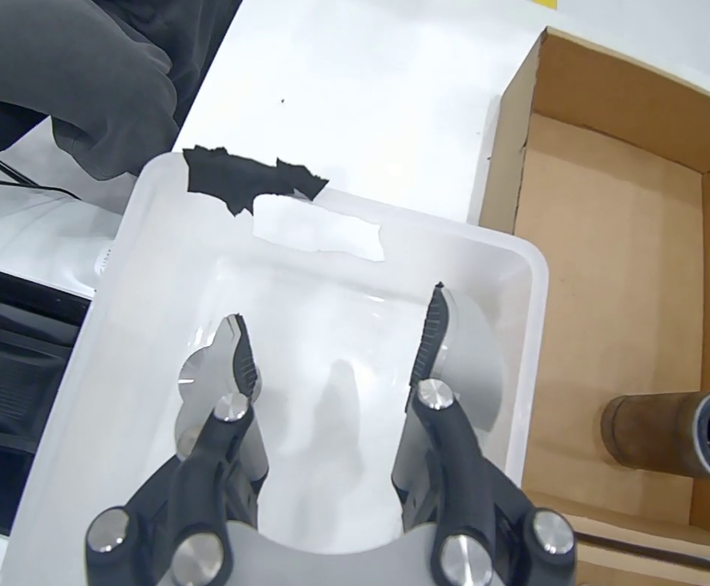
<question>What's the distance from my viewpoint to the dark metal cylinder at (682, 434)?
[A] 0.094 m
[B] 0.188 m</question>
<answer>[B] 0.188 m</answer>
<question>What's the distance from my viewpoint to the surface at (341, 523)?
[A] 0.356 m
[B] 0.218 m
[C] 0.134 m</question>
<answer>[B] 0.218 m</answer>
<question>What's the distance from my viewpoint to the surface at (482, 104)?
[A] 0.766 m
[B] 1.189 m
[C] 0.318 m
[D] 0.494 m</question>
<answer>[C] 0.318 m</answer>
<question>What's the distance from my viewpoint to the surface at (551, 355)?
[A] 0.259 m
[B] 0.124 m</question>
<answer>[A] 0.259 m</answer>
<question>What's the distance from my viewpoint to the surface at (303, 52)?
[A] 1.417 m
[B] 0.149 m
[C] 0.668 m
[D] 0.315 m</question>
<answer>[D] 0.315 m</answer>
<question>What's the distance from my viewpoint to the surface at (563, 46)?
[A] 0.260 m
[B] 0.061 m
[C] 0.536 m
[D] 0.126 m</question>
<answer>[A] 0.260 m</answer>
